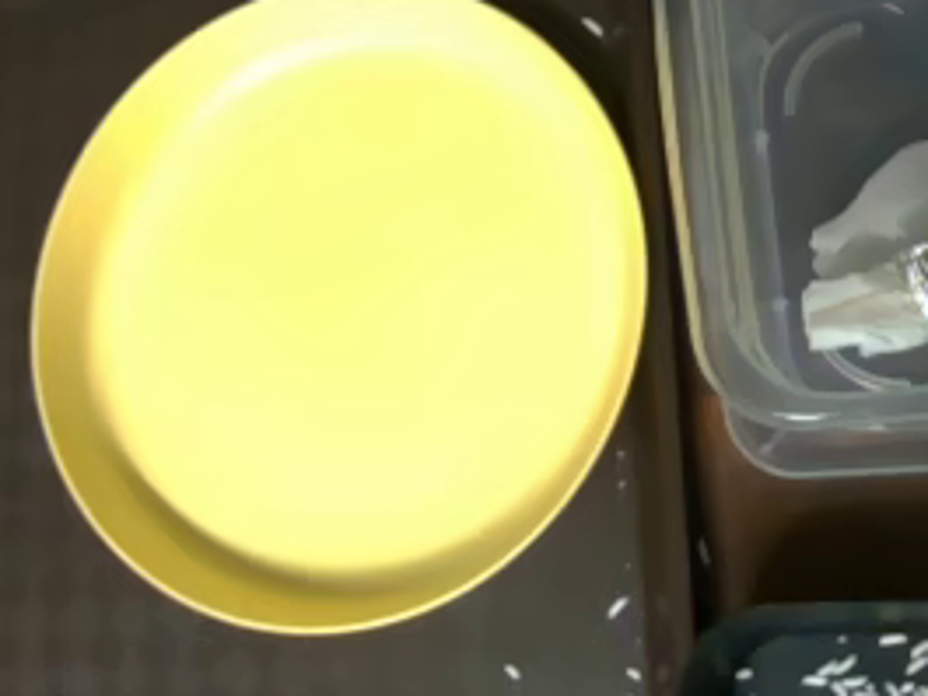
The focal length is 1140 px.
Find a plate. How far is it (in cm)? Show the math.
Position in the image: (341, 285)
Opposite edges: (190, 604), (489, 7)
Size in the image = √((489 - 190)² + (604 - 7)²) = 668 px
Real size ≈ 18.6 cm
Depth = focal length · real size / size in the image = 1140 · 18.6 / 668 = 31.7 cm
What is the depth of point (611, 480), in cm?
30.2
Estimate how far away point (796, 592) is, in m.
0.286
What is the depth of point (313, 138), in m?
0.344
